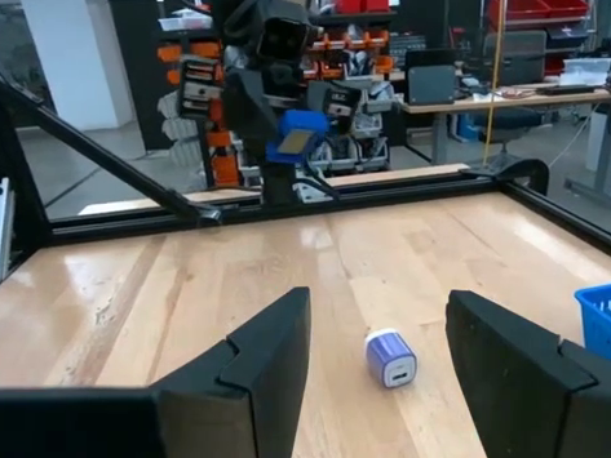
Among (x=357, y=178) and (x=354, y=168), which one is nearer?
(x=357, y=178)

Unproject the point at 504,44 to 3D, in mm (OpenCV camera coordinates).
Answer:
(1495, -1388, 3021)

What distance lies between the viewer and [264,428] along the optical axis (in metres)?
0.066

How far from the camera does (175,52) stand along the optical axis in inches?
93.10

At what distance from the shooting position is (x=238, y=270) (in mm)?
517

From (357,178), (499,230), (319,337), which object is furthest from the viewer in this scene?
(357,178)

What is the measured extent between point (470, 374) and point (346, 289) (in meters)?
0.366

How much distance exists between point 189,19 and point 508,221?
2.252 meters

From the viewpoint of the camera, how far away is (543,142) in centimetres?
362.9

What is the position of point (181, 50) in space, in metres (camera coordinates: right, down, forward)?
(-0.678, -0.982, 2.352)

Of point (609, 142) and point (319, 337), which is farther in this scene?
point (609, 142)

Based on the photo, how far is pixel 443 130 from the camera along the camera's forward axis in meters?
2.530

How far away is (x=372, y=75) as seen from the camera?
2.155 meters

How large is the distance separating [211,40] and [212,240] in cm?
205.8

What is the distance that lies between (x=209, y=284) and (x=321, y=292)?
0.439 feet

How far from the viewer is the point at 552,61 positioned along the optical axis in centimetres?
343.0

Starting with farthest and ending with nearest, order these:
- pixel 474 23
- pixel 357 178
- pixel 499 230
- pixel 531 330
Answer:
1. pixel 474 23
2. pixel 357 178
3. pixel 499 230
4. pixel 531 330

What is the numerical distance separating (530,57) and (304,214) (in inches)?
124.40

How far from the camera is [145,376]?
0.360m

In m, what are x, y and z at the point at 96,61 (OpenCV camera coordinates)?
(-2.252, -1.815, 4.674)

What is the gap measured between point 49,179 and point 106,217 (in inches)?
139.36

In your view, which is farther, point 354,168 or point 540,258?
point 354,168

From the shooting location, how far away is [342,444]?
0.903ft
